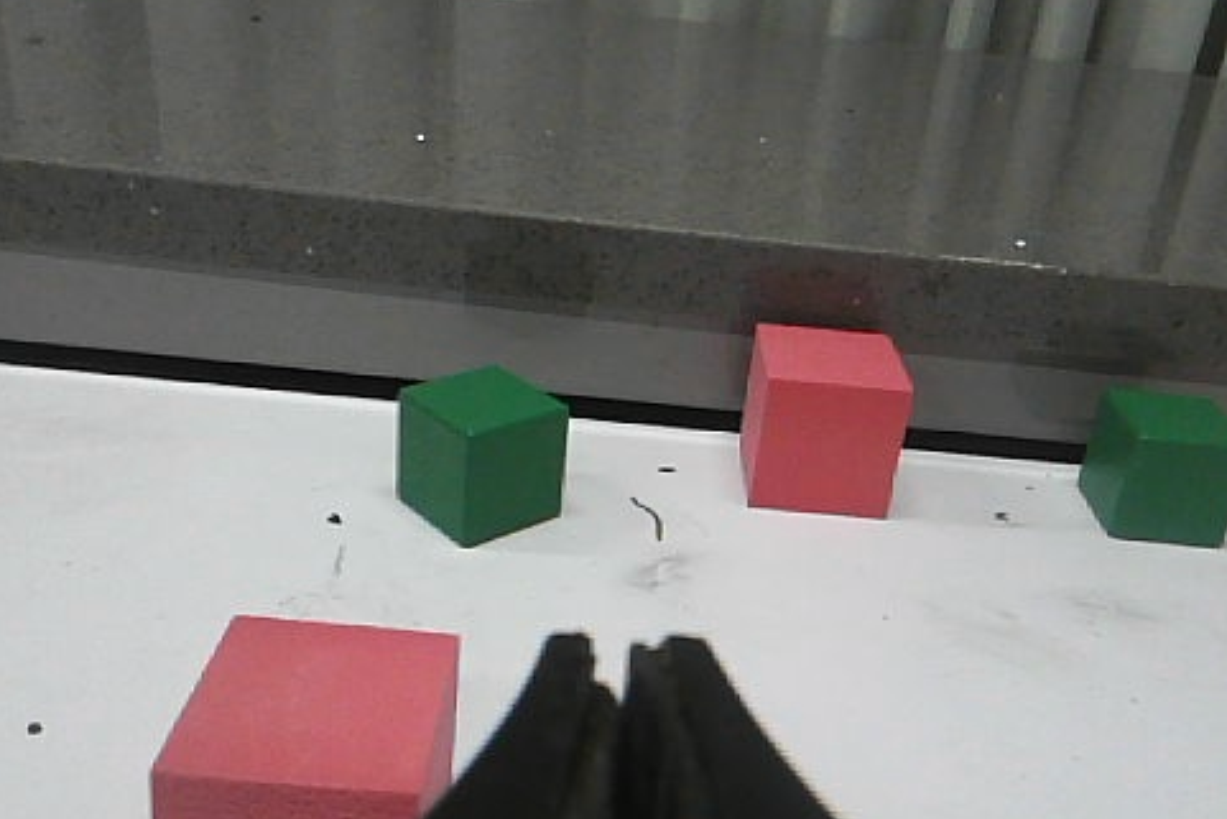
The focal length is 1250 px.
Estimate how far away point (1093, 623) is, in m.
0.473
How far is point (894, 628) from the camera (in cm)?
45.7
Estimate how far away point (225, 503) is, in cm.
48.7
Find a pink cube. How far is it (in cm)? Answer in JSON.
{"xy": [309, 782], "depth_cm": 27.3}
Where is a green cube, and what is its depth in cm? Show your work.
Position in the image: (1164, 465)
Opposite edges: (1154, 542), (1178, 394)
Apparent size = √((1178 − 1154)² + (542 − 394)²) = 150 px
Physical size ≈ 6.6 cm
Depth = focal length × physical size ÷ apparent size = 1250 × 6.6 ÷ 150 = 55.0 cm
